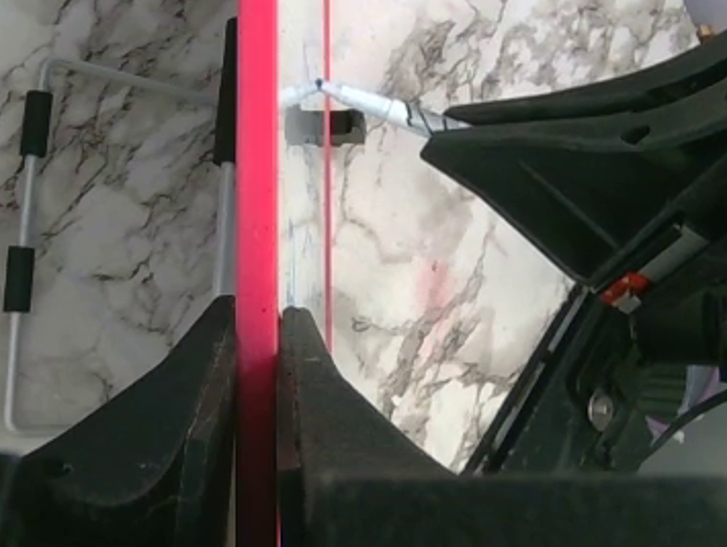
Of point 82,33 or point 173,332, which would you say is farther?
point 173,332

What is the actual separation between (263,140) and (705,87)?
0.658ft

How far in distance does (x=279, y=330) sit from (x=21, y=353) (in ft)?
0.739

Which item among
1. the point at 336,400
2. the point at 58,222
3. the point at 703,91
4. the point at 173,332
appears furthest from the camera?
the point at 173,332

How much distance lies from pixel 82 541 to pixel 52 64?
1.048 feet

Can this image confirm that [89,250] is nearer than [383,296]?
Yes

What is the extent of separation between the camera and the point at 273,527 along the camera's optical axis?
44 mm

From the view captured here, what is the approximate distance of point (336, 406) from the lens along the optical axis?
0.096 metres

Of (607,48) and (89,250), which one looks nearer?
(89,250)

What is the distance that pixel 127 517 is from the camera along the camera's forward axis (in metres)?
0.043

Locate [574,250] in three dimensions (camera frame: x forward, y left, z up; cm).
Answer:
(30.6, -7.8, 0.9)

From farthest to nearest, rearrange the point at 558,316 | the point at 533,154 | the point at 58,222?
the point at 558,316 > the point at 58,222 > the point at 533,154

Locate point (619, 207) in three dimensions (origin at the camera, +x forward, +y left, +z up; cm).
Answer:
(28.8, -8.9, 2.3)

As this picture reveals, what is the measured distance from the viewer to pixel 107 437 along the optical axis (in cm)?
8.3

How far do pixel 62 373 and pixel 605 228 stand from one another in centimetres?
22.0

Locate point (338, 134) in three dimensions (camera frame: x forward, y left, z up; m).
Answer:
(0.408, 0.013, 0.071)

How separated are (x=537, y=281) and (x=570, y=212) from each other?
10.37 inches

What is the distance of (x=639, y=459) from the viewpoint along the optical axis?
0.638 metres

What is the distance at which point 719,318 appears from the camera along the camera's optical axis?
0.552 m

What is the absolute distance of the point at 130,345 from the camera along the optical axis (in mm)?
344

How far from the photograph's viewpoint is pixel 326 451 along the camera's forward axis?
0.269ft

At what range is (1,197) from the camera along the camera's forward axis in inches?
12.01

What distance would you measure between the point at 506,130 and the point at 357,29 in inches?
7.11
